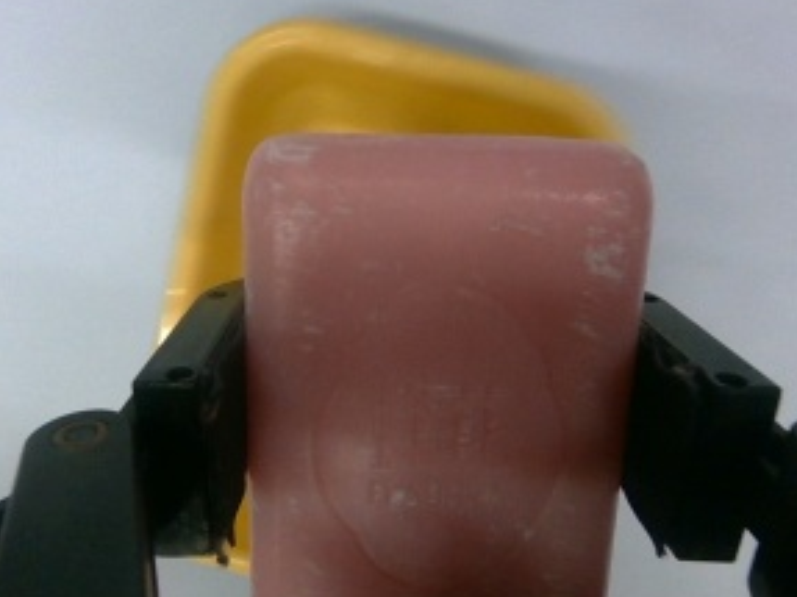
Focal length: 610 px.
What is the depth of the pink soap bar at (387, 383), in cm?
7.9
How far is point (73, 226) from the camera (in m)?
0.174
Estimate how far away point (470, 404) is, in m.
0.075
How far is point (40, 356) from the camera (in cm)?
18.2
